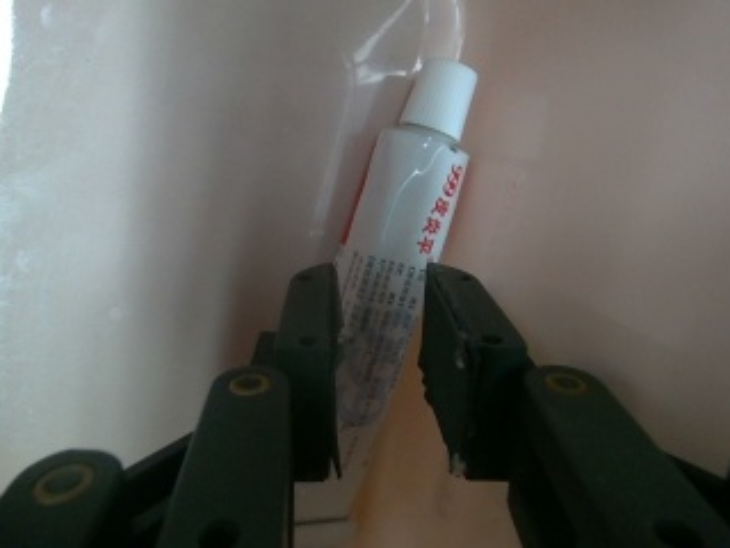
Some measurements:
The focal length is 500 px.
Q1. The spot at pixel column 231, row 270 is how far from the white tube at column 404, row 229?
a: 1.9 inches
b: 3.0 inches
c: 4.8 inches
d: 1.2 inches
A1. a: 1.9 inches

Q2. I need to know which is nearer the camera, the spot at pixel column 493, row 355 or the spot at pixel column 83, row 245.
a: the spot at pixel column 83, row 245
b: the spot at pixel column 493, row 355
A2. b: the spot at pixel column 493, row 355

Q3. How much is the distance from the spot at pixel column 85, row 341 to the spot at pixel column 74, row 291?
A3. 0.5 inches

